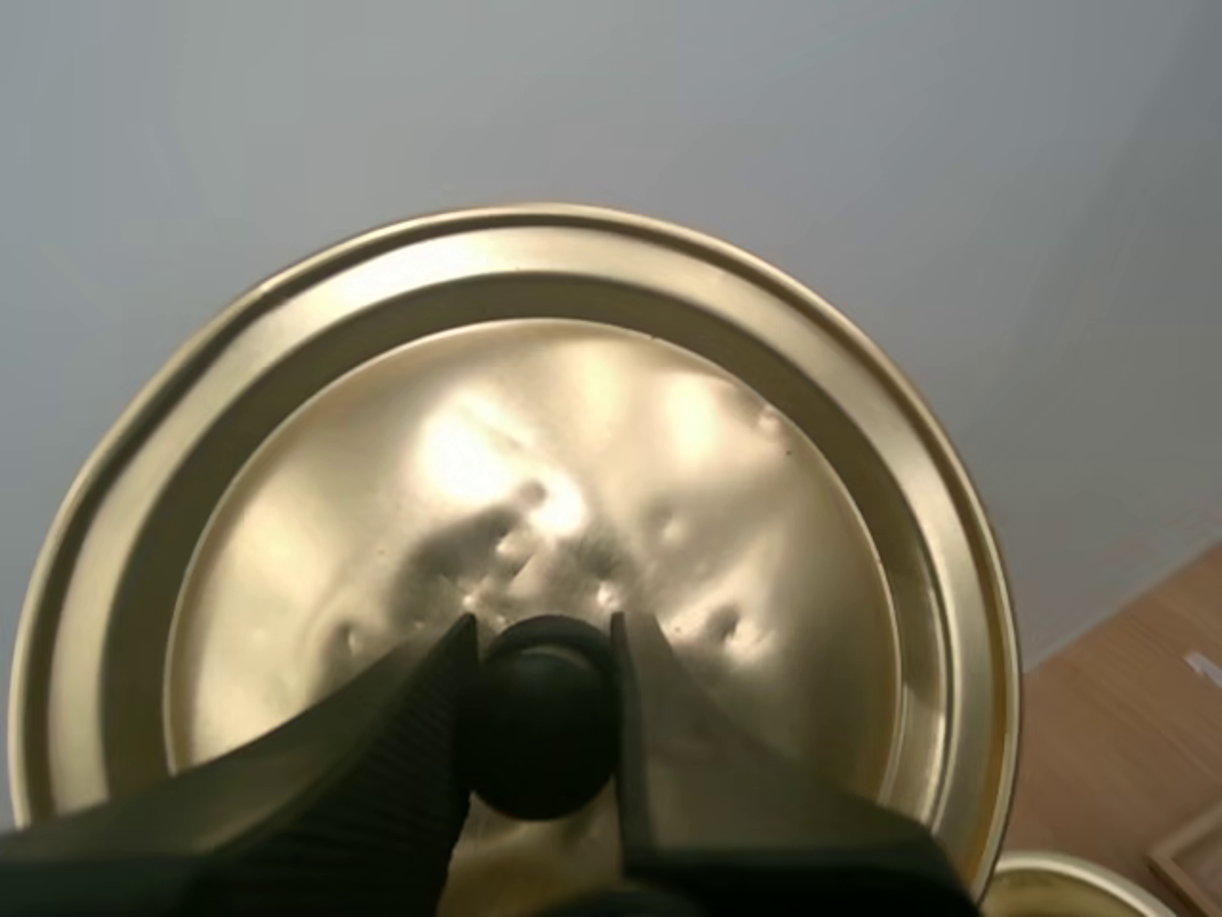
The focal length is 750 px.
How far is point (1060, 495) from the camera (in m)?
0.480
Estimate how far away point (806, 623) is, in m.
0.142
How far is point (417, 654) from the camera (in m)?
0.109
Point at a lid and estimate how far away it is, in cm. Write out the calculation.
Position in the image: (506, 415)
Endpoints: (69, 495), (1000, 564)
Size in the image = √((1000 − 69)² + (564 − 495)²) = 934 px
True size ≈ 16.0 cm
Distance = focal length × true size / size in the image = 750 × 16.0 / 934 = 12.8 cm
